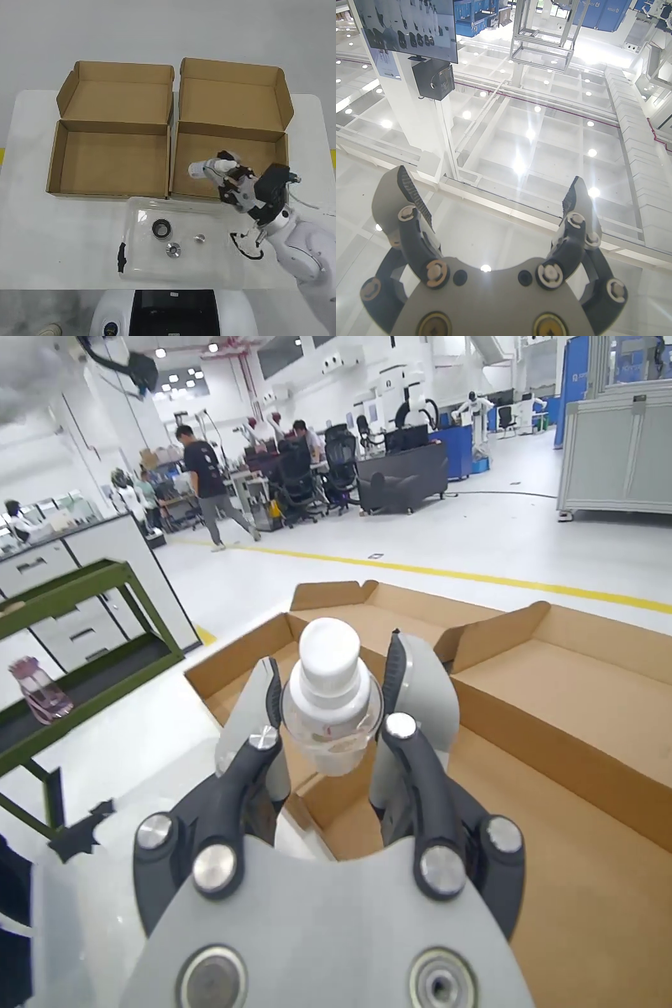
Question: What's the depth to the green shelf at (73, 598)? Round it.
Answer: 0.8 metres

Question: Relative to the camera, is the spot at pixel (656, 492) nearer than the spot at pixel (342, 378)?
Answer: yes

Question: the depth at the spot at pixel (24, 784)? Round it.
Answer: 1.4 metres

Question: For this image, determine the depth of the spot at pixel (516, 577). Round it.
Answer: 1.7 metres

